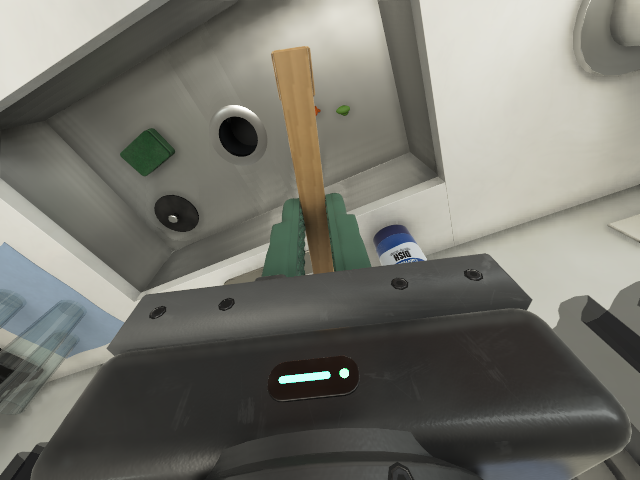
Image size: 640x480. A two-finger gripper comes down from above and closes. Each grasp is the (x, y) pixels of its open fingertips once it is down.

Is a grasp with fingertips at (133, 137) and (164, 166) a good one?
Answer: Yes

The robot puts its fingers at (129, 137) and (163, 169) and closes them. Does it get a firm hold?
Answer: Yes

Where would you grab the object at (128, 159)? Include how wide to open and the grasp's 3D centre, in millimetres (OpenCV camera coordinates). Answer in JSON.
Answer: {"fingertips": [[132, 134], [166, 167]], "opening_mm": 88, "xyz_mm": [-392, -204, 576]}

